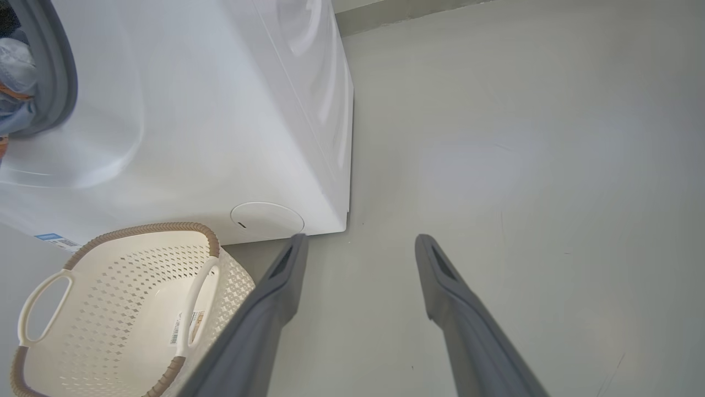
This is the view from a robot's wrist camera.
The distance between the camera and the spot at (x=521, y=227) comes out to 37.4 cm.
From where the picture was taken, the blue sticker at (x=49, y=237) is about 45.8 cm away.
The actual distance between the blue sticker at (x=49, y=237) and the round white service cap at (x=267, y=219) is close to 42.6 cm.
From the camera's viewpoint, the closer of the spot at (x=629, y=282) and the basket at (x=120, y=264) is the spot at (x=629, y=282).
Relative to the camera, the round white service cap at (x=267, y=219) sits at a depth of 39.3 cm.
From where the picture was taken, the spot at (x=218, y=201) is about 35.7 cm away.
